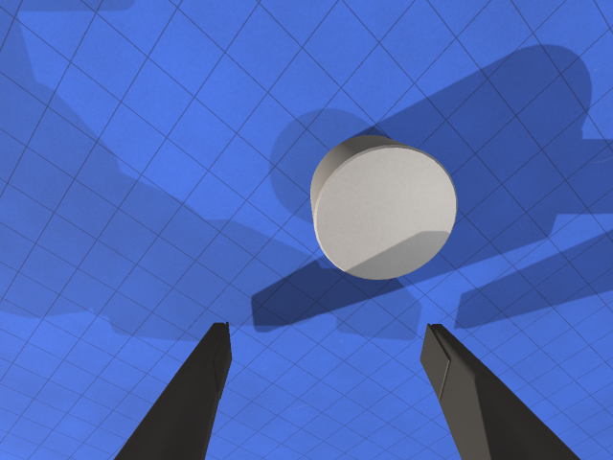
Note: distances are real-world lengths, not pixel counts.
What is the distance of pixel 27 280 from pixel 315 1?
0.134m

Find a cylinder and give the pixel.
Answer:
[381, 207]

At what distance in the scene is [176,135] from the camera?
89mm

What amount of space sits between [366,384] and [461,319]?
5.1 cm

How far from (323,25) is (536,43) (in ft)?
0.197

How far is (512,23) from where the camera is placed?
8.0 cm

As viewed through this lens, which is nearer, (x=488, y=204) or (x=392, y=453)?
(x=488, y=204)

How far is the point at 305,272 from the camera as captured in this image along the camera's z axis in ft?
0.359

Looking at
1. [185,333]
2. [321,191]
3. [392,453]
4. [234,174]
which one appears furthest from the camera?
[392,453]

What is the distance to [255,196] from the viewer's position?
9.7 cm

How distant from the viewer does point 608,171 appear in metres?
0.097

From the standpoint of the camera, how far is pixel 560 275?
0.113m

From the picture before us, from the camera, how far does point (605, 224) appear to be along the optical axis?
105mm

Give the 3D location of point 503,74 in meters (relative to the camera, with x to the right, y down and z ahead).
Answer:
(0.057, -0.045, 0.085)

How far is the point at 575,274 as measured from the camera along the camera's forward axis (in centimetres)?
11.3

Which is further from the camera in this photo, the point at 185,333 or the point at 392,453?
the point at 392,453

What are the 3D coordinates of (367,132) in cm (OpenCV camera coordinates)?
(1.9, -3.0, 9.0)

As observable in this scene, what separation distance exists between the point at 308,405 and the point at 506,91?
0.145 metres
